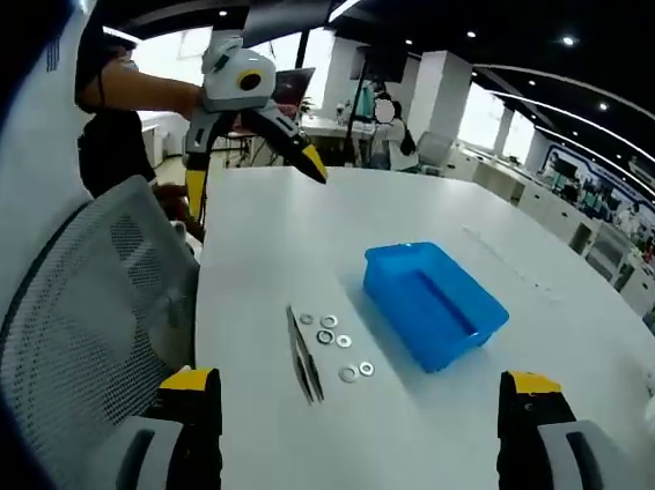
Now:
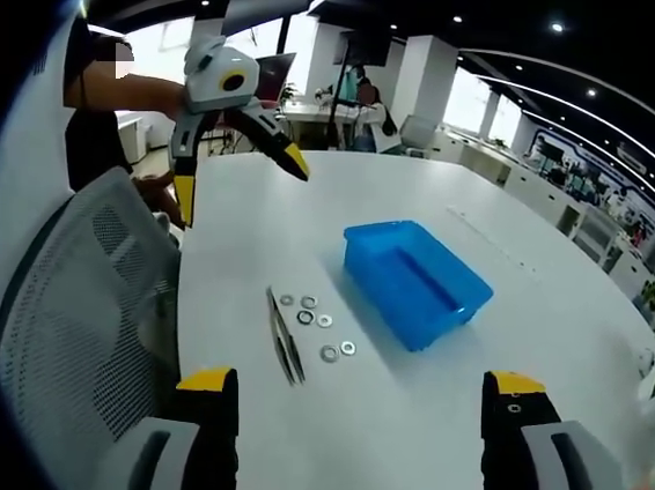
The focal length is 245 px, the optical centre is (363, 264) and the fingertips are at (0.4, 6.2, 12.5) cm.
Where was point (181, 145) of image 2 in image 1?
[195, 141]
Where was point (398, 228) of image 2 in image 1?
[418, 249]
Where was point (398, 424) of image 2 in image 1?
[414, 445]
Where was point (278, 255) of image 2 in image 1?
[298, 274]
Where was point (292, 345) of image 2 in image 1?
[312, 365]
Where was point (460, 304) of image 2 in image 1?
[476, 327]
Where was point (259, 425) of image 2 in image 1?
[276, 442]
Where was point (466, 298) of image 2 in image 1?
[483, 321]
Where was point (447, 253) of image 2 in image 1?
[464, 275]
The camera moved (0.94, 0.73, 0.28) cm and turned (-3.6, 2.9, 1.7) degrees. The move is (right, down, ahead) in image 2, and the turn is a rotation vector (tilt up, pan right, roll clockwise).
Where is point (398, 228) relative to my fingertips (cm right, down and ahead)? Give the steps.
Same point in image 1: (418, 249)
Lens distortion: small
Corrected for the turn = (418, 249) rotated by (3.6, -2.9, -1.7) degrees = (405, 232)
Disparity in x = 405 - 398 = 7 px, too small to triangulate
Estimated depth ≈ 35.3 cm
Right of the camera ≈ 5.2 cm
Down from the camera ≈ -5.3 cm
Offset = (right, down, depth) - fingertips = (5.2, -5.3, 35.3) - (0.4, 6.2, 12.5) = (4.8, -11.5, 22.8) cm
Between the fingers? no
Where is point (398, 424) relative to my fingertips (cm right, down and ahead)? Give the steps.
Same point in image 1: (414, 445)
Lens distortion: too large to triangulate
Estimated depth ≈ 17.7 cm
Right of the camera ≈ 3.1 cm
Down from the camera ≈ 13.9 cm
Offset = (right, down, depth) - fingertips = (3.1, 13.9, 17.7) - (0.4, 6.2, 12.5) = (2.7, 7.7, 5.2) cm
Between the fingers? no
